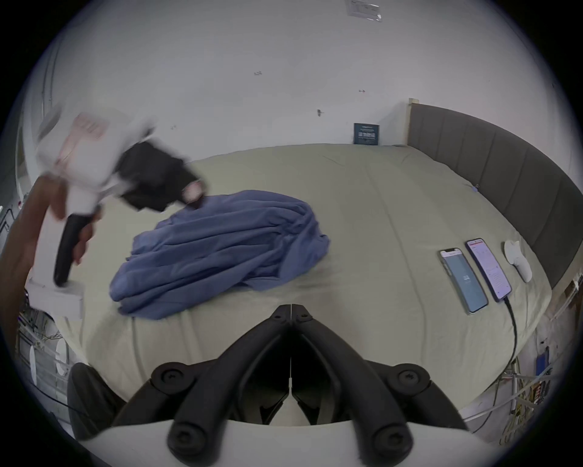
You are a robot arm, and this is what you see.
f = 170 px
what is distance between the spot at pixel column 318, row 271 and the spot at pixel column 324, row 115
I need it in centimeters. approx. 99.9 centimetres
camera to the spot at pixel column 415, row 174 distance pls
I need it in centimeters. approx. 51.0 centimetres
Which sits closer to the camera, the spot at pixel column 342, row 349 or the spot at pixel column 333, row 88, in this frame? the spot at pixel column 342, row 349
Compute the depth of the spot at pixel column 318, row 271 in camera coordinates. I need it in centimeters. approx. 27.2 centimetres
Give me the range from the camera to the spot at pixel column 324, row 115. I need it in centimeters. approx. 87.5 centimetres
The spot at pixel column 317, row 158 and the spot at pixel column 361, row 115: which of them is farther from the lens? the spot at pixel column 361, row 115
